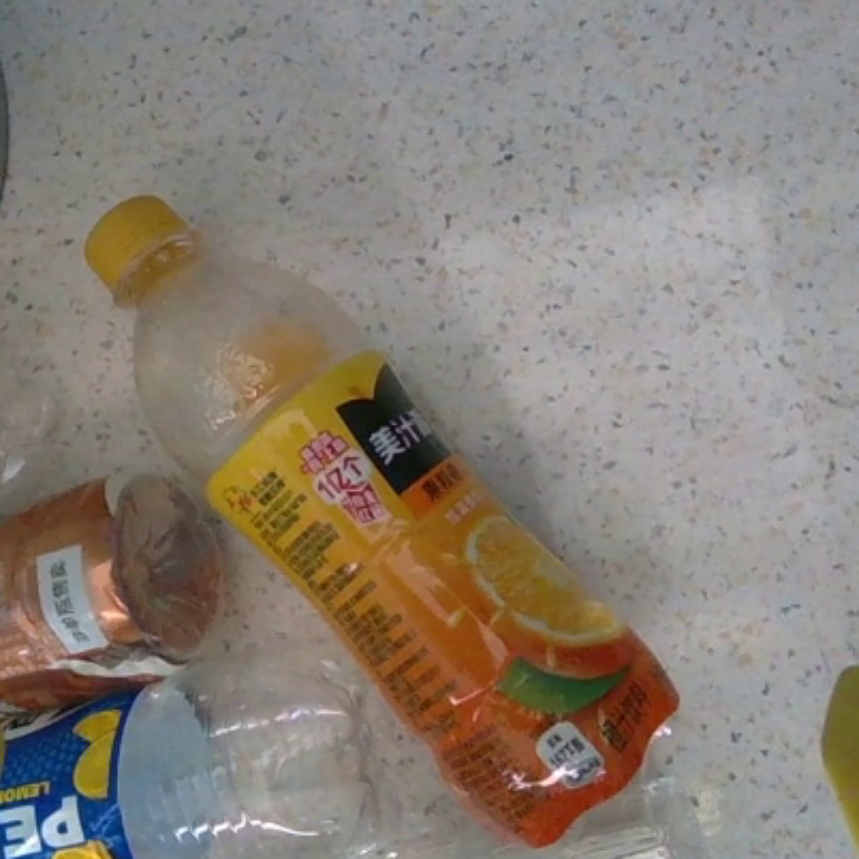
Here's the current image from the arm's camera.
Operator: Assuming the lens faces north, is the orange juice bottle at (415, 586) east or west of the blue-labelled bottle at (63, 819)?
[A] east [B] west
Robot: A
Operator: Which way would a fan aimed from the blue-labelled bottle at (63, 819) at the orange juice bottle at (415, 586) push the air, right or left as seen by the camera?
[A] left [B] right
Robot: B
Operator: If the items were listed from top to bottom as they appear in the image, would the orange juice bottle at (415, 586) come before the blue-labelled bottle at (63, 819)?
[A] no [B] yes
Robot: B
